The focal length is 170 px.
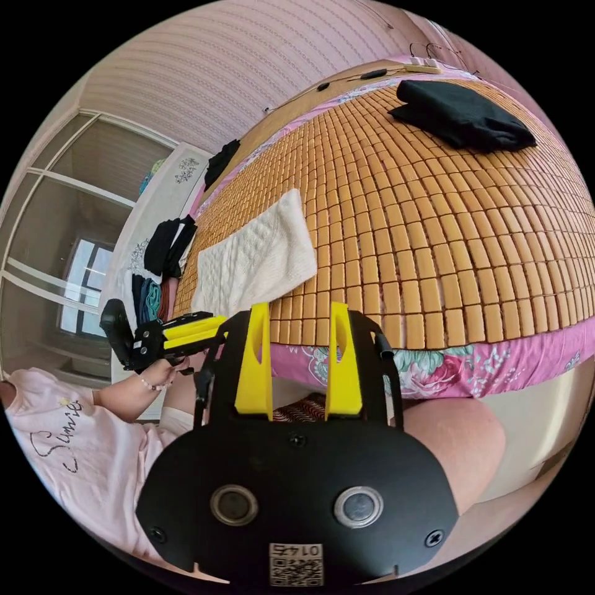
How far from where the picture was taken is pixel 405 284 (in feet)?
0.574

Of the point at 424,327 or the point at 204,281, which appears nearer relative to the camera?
the point at 424,327

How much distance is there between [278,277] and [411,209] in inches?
8.99

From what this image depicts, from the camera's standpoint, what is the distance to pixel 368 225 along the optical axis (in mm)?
218

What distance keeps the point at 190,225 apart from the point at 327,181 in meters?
0.806

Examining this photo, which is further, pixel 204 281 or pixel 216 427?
pixel 204 281

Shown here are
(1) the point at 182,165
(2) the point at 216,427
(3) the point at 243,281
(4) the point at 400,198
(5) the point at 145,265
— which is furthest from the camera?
(1) the point at 182,165

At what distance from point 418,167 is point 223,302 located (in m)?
0.478

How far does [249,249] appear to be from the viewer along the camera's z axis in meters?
0.385

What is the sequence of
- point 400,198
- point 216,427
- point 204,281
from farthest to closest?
point 204,281
point 400,198
point 216,427

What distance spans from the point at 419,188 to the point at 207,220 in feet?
2.981

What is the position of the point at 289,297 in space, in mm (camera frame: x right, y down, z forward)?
(-16, -8, 281)

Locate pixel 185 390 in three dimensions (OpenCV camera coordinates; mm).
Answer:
(-301, 232, 370)

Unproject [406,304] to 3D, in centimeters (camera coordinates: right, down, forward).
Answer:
(11.9, 0.1, 17.0)

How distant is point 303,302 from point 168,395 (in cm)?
45.0

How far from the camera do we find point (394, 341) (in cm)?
17.0

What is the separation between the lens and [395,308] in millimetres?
177

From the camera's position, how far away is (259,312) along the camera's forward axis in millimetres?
104

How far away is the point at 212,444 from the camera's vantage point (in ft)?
0.131

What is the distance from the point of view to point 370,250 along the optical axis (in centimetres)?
21.0

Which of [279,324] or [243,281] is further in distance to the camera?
[243,281]

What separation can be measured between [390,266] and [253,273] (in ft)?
0.852

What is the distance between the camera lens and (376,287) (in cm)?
19.6
